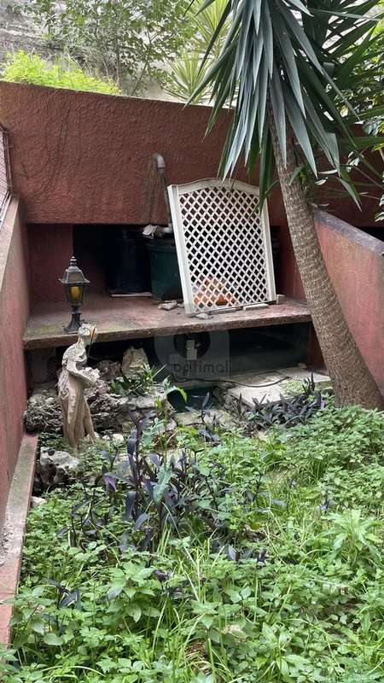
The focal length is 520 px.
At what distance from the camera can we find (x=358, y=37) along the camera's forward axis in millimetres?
3254

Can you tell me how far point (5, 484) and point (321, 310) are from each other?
1.98 meters

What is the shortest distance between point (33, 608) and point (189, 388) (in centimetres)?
286

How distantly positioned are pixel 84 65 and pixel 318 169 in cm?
382

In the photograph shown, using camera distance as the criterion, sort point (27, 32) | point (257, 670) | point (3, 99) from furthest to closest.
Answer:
point (27, 32)
point (3, 99)
point (257, 670)

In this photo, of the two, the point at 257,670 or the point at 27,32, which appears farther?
the point at 27,32

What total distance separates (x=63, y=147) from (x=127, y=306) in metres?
1.38

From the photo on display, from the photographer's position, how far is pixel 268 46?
273 centimetres

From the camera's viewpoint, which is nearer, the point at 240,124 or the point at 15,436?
the point at 15,436

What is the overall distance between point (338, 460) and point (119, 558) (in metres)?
1.29

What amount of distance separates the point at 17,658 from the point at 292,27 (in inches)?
121

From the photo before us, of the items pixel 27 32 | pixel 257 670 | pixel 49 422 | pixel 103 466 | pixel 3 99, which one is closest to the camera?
pixel 257 670

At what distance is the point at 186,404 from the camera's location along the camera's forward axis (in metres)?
4.18

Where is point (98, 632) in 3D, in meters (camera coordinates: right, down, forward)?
(-0.26, 0.82, 1.47)

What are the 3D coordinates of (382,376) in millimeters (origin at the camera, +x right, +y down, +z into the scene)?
(1380, 250, 3766)

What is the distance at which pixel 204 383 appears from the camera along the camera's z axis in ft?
14.2

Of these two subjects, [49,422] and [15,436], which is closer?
[15,436]

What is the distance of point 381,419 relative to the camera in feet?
9.46

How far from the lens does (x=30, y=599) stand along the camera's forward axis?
4.85ft

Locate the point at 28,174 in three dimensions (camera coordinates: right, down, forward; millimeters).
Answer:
(-1256, -1282, 4000)

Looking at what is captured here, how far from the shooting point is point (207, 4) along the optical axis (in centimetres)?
299

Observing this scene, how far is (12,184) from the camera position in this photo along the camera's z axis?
13.0 feet

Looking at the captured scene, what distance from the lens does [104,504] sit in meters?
2.23
